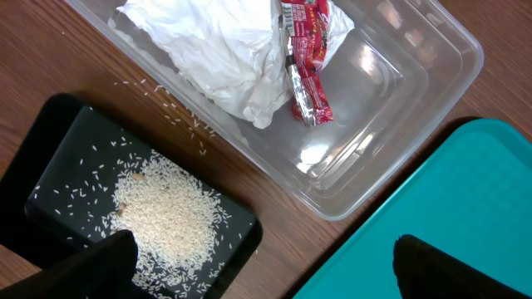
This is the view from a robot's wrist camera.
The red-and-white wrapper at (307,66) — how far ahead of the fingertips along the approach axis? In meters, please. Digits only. 0.207
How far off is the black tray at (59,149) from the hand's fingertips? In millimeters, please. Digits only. 338
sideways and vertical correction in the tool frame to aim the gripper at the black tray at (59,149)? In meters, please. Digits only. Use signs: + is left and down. (0.249, 0.068)
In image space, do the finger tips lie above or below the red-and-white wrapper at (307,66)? below
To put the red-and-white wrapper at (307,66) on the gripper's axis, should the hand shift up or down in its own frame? up
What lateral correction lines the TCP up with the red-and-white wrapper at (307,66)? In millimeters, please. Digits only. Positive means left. -41
